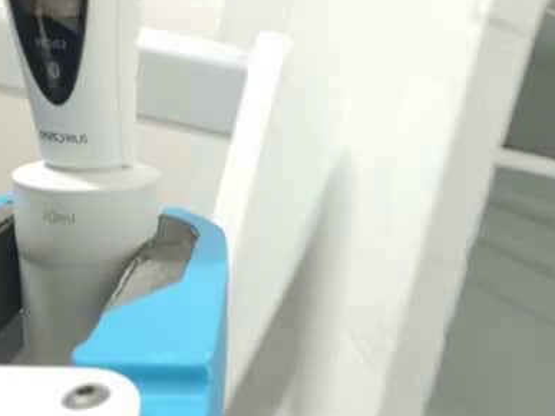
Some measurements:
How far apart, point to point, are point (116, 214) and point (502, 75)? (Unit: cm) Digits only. 24.7
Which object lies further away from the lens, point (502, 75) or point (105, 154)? point (502, 75)
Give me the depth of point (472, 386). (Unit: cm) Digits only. 64.7
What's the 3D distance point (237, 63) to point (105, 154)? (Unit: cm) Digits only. 24.4
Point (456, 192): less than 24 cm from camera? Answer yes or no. No
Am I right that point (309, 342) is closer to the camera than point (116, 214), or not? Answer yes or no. No
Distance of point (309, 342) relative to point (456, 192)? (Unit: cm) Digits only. 14.4
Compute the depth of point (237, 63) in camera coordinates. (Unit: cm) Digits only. 34.4
